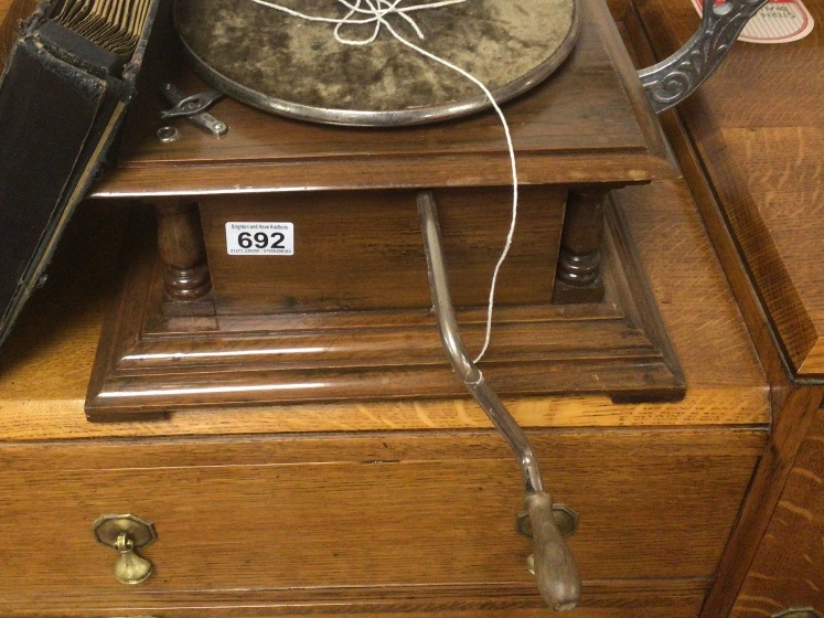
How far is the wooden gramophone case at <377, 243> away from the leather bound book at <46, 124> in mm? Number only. 224
